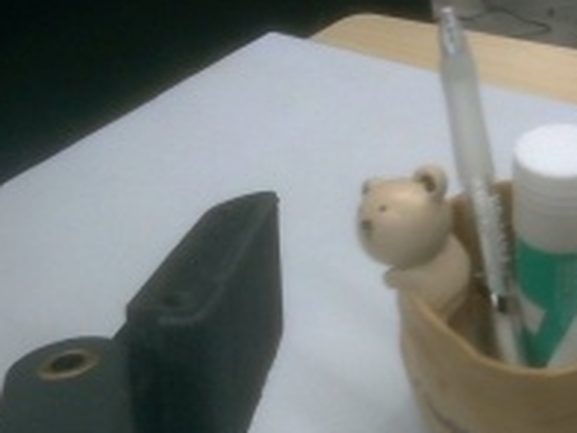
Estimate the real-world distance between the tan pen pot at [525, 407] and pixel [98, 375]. About 12.1 cm apart.
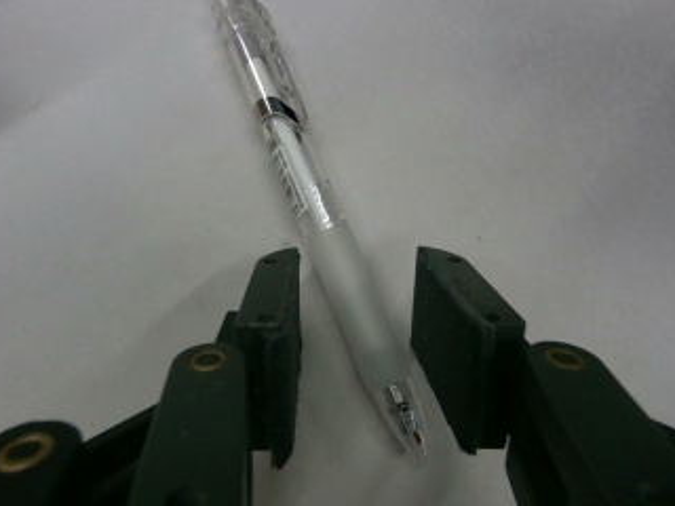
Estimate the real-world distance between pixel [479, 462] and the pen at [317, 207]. About 7.1 cm apart.
